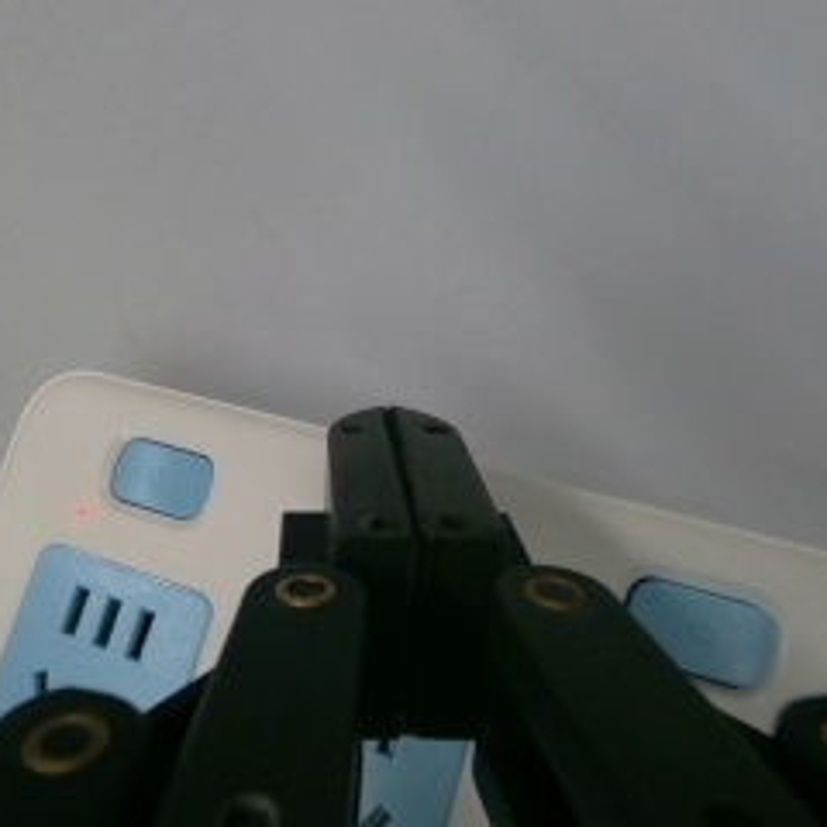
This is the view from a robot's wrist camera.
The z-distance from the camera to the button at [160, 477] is 12.7 centimeters.
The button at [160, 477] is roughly 1.2 centimeters across.
